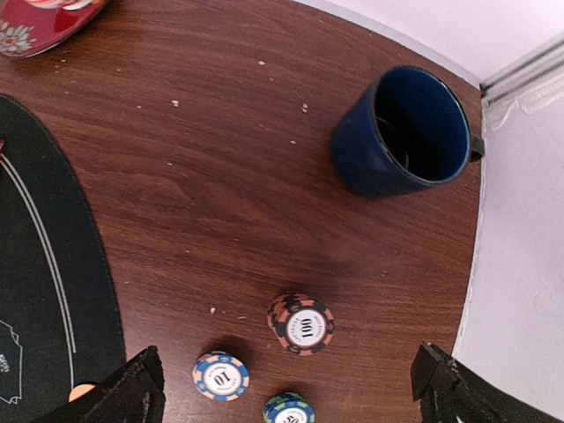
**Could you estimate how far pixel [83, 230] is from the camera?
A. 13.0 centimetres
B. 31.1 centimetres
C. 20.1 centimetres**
C. 20.1 centimetres

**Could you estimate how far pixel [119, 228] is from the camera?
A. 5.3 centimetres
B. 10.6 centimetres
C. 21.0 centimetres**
C. 21.0 centimetres

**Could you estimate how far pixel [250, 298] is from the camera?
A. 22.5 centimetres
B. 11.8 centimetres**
A. 22.5 centimetres

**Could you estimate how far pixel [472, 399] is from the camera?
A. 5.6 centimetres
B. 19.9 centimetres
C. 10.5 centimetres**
A. 5.6 centimetres

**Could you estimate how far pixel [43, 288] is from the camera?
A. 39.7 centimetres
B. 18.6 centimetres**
B. 18.6 centimetres

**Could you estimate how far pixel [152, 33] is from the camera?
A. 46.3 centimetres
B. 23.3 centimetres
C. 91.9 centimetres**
B. 23.3 centimetres

